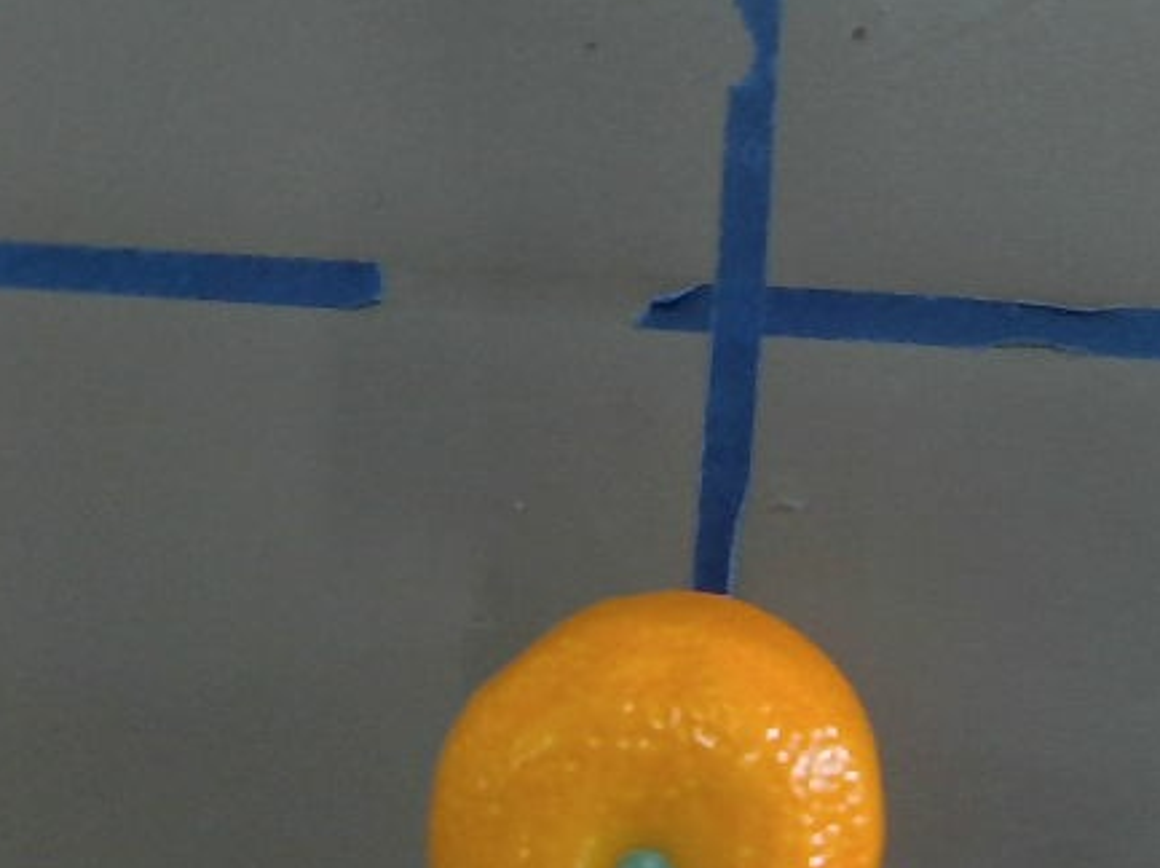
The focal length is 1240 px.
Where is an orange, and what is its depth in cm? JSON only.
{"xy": [671, 759], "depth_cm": 18.1}
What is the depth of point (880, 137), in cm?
24.9
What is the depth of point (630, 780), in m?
0.18
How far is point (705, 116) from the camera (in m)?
0.25
